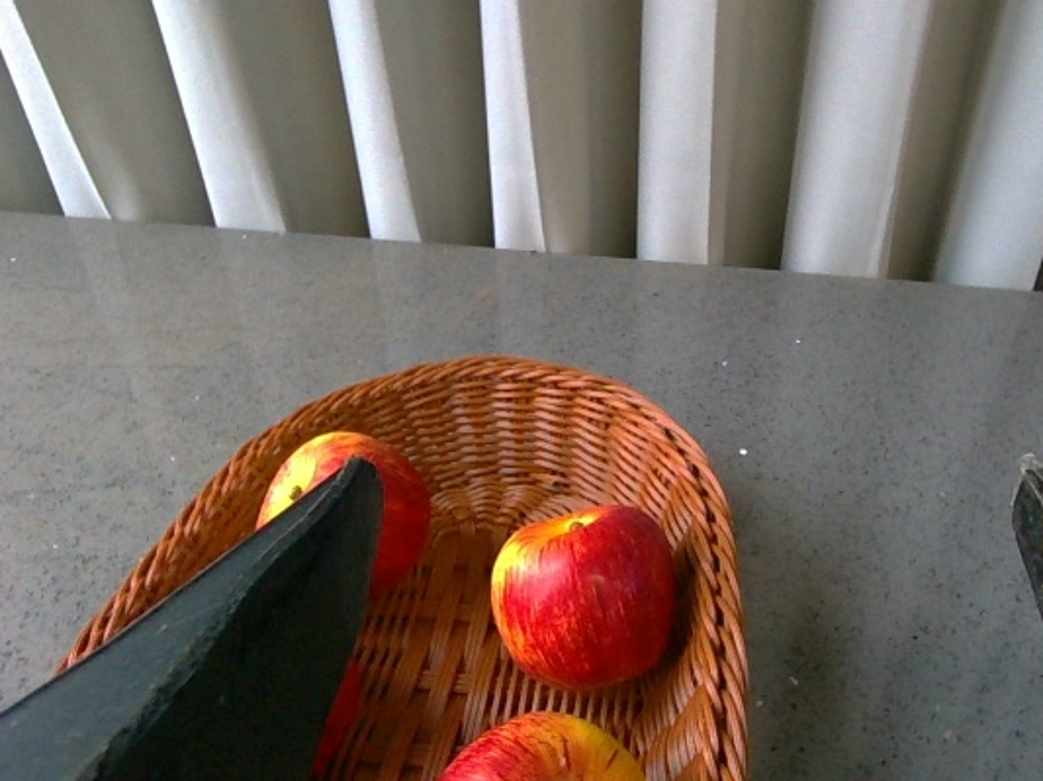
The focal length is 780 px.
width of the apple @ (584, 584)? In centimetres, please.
7.1 cm
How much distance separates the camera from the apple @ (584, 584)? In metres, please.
0.283 m
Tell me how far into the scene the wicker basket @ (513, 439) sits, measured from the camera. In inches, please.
17.1 in
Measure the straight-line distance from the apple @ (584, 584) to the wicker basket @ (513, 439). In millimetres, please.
160 mm
